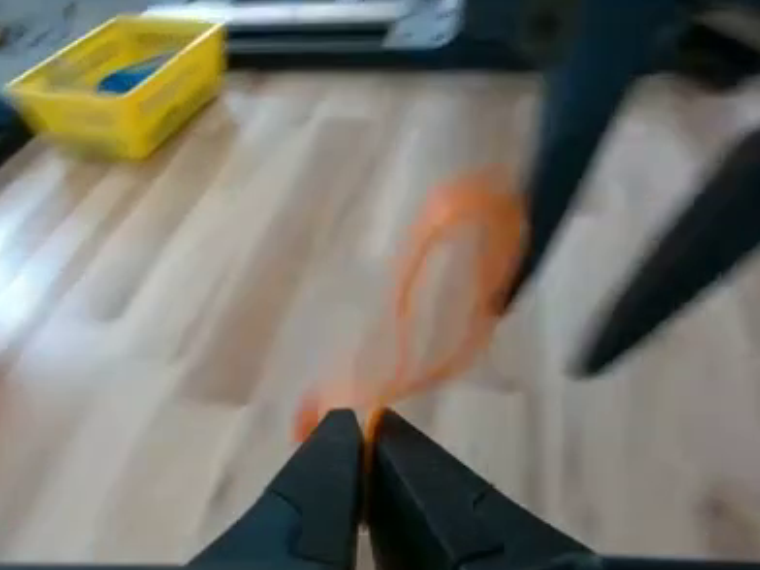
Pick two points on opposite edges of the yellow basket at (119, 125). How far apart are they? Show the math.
True size ≈ 16.1 cm
Edges: (51, 137), (220, 27)
Size in pixels = √((220 − 51)² + (137 − 27)²) = 202 px
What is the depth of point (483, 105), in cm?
48.3
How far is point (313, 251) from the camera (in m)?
0.375
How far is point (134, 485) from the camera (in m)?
0.270
